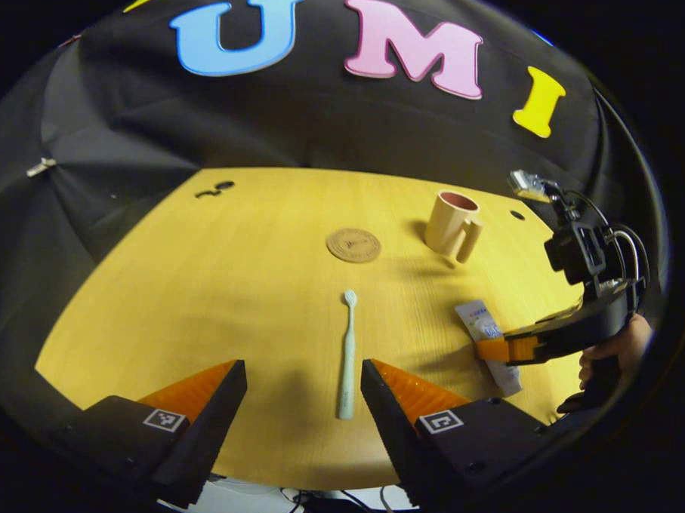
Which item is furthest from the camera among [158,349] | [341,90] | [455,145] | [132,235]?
[455,145]

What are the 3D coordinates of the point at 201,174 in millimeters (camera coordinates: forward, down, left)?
(575, -274, 397)

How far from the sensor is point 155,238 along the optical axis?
0.34 m

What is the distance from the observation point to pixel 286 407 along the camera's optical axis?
18.7 cm

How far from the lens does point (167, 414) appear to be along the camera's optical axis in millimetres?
58

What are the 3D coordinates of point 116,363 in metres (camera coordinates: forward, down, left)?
(0.163, 0.148, 0.260)

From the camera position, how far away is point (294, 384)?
0.683ft

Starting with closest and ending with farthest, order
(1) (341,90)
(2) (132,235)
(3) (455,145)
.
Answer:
1. (2) (132,235)
2. (1) (341,90)
3. (3) (455,145)

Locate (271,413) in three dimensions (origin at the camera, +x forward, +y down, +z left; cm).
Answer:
(17.9, 17.1, 6.1)

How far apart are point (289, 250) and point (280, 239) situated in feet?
0.10

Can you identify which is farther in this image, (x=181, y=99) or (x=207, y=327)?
(x=181, y=99)

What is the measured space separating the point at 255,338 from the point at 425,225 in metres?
0.38

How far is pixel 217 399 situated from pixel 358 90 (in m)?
0.63

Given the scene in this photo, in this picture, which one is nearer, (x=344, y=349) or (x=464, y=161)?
(x=344, y=349)

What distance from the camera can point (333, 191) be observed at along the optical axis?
539mm

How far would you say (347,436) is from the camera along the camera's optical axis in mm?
169

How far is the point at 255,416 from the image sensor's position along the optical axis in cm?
17.3

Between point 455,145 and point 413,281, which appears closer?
point 413,281

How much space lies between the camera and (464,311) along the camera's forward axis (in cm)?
29.7

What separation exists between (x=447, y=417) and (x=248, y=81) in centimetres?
66.9

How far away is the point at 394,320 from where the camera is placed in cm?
28.8

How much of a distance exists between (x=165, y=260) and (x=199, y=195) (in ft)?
0.81

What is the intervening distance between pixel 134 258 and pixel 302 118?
0.51m
